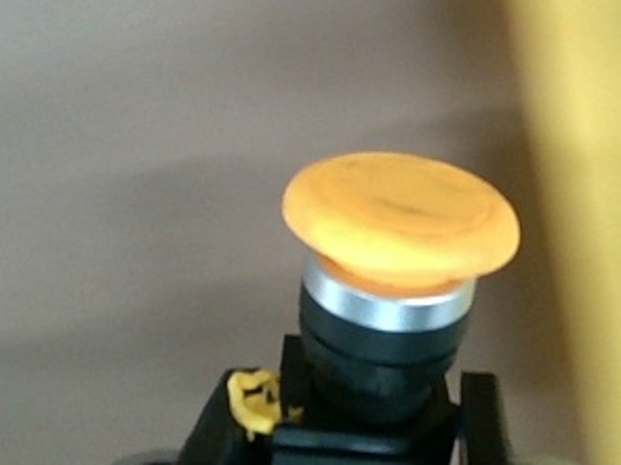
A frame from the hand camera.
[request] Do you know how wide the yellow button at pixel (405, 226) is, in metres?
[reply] 0.037 metres
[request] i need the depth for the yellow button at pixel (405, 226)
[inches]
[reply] 5.0 inches
